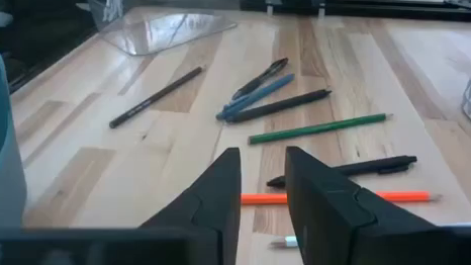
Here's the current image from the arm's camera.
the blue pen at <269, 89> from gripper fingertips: 31.3 centimeters
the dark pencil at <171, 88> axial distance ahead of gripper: 30.6 centimeters
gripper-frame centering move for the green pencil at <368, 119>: right by 14.1 centimeters; down by 9.3 centimeters
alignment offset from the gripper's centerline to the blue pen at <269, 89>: right by 3.7 centimeters; down by 7.8 centimeters
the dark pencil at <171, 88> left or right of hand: left
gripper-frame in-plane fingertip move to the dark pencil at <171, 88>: left by 8.9 centimeters; down by 7.8 centimeters
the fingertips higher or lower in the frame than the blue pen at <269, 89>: lower
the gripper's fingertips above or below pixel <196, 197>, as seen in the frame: above
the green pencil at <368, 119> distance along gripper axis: 23.9 centimeters
